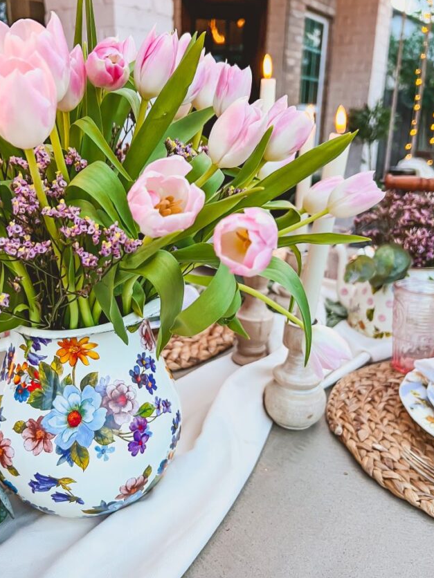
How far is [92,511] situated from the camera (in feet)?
1.50

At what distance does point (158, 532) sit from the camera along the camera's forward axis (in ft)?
1.52

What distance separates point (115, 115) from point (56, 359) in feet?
0.70

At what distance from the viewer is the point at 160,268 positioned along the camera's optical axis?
0.35 meters

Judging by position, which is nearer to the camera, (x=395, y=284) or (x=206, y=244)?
(x=206, y=244)

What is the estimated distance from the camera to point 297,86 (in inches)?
228

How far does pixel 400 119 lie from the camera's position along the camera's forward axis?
6.76 metres

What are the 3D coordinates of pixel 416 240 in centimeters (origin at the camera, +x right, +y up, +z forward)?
(33, 8, 87)

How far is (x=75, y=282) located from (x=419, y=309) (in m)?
0.52

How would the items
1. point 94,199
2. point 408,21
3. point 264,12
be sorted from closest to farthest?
point 94,199 → point 264,12 → point 408,21

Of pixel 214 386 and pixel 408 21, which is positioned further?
pixel 408 21

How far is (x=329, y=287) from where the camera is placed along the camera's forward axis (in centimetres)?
113

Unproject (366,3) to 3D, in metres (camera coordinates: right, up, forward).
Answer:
(1.42, 2.72, 5.18)

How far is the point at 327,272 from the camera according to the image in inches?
48.9

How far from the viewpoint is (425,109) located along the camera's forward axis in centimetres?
672

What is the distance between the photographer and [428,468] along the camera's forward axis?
56 centimetres

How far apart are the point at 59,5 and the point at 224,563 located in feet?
8.34

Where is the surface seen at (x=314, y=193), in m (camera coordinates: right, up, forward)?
(0.07, 0.07, 0.41)

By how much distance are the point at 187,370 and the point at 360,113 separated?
505cm

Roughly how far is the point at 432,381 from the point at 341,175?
29cm

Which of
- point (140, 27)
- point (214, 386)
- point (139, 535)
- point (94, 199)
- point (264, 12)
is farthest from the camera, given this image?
point (264, 12)

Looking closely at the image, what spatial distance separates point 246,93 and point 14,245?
22 centimetres
